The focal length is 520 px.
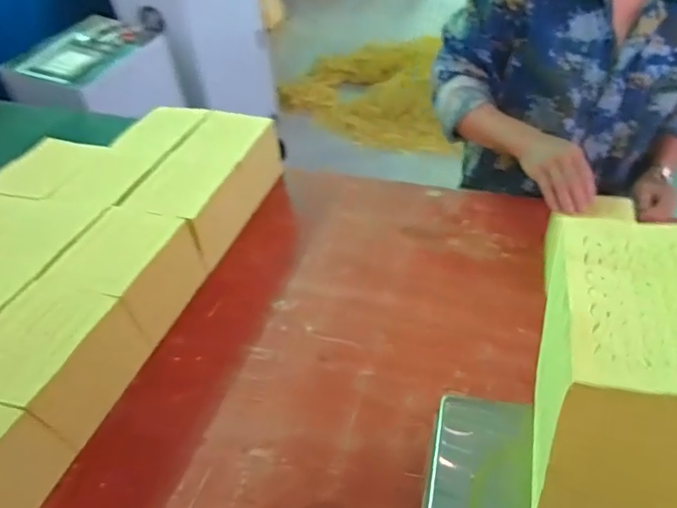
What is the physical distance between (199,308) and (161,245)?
111mm

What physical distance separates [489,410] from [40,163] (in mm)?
773

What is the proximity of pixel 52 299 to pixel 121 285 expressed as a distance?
0.247 feet

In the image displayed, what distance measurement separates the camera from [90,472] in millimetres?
625

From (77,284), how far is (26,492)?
23.7cm

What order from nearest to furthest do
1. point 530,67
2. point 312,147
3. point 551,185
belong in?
point 551,185
point 530,67
point 312,147

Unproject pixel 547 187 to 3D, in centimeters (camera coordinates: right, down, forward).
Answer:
(33.0, -10.4, 78.0)

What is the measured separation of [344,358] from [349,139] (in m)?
2.169

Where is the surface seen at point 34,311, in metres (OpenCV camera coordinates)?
(-0.350, 0.070, 0.669)

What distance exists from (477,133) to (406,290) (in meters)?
0.308

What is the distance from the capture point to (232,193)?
888 millimetres

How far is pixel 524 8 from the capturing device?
82.3cm

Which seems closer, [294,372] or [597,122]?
[294,372]

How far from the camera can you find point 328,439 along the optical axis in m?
0.624

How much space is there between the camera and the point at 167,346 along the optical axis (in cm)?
76.0

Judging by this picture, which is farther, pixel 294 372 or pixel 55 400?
pixel 294 372

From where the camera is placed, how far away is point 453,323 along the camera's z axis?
0.763m

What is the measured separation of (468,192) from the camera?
0.994 metres

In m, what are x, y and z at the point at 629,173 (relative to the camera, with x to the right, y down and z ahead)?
(0.569, -0.159, 0.949)

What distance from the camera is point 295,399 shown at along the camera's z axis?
26.44 inches

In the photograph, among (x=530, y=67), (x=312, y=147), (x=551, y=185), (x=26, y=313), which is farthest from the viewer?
(x=312, y=147)

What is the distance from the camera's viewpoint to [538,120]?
0.922 m

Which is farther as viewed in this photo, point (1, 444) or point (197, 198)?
point (197, 198)
